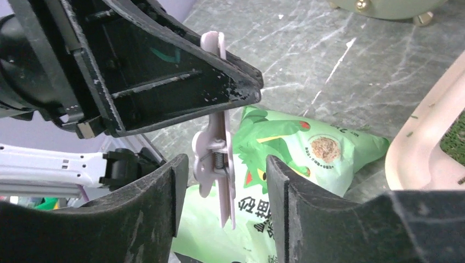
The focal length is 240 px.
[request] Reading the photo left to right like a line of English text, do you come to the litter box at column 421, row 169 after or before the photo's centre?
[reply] after
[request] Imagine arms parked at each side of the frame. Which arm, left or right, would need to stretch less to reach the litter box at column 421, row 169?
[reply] right
